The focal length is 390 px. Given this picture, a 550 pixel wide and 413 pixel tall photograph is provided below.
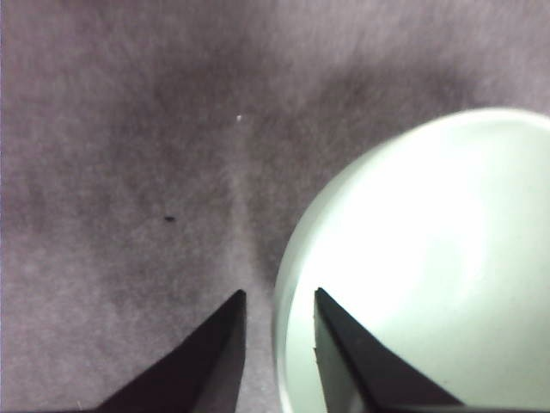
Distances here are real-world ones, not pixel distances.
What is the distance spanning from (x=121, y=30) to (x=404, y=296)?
153mm

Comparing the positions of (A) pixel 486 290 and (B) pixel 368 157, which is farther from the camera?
(A) pixel 486 290

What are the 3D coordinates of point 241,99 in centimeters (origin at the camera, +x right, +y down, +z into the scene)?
(-1.6, -4.2, 15.3)

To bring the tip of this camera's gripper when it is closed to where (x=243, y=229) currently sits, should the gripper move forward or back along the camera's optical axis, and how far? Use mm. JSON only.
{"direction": "forward", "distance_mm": 37}

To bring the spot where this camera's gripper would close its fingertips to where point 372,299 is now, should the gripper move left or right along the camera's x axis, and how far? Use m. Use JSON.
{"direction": "right", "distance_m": 0.037}

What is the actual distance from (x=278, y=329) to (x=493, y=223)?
106mm

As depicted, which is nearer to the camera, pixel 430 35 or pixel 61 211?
pixel 61 211

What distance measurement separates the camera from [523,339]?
0.159 m

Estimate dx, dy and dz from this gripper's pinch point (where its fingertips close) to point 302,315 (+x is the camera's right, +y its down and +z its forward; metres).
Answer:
(0.007, 0.011, 0.022)

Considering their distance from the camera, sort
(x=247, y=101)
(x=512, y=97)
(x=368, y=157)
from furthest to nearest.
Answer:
1. (x=512, y=97)
2. (x=247, y=101)
3. (x=368, y=157)

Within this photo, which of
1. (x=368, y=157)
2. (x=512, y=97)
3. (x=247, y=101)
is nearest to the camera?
(x=368, y=157)

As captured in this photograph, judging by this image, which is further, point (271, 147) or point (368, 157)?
point (271, 147)

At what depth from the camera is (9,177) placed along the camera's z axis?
0.138 meters

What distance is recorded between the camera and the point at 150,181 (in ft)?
0.489

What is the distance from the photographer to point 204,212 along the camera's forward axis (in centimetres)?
15.5

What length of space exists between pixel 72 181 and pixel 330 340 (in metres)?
0.108

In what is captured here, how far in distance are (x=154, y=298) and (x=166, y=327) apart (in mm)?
13

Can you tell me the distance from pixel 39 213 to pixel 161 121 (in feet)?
0.179

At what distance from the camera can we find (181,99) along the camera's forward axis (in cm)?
14.8

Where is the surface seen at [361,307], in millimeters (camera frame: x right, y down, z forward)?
(34, 42, 164)

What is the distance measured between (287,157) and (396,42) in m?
0.067

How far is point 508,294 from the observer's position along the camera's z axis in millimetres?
165

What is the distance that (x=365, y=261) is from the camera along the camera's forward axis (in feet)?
0.528

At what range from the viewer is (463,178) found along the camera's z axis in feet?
0.502

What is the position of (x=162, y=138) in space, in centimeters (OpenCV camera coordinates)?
(-4.5, -2.6, 14.8)

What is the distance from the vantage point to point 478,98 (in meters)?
0.178

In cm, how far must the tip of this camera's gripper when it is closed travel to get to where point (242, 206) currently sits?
5.0
